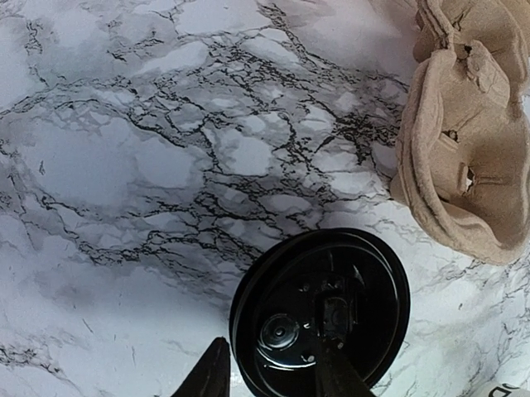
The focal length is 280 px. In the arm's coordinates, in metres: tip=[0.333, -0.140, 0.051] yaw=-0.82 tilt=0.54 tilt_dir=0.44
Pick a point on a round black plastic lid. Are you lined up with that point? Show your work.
Round black plastic lid: at (334, 284)
Going straight down, the gripper lands at: (264, 330)
Offset right in the picture ~ 0.034 m
Offset up in the picture ~ 0.017 m
Picture right, in the arm's axes = (cos(yaw), sin(yaw)) = (cos(-0.82), sin(-0.82)) = (0.682, -0.731)
Picture up, in the arm's axes = (-sin(yaw), cos(yaw)) = (0.731, 0.682)
Move = offset right * picture right + offset up * picture up = 0.034 * (0.682, -0.731) + 0.017 * (0.731, 0.682) = (0.036, -0.013) m
Goal = tip + move = (0.333, -0.140) + (0.036, -0.013) = (0.369, -0.153) m
Distance to move = sqrt(0.036**2 + (-0.013)**2) = 0.038 m
Lined up (within 0.02 m)? 0.038 >= 0.02, so no
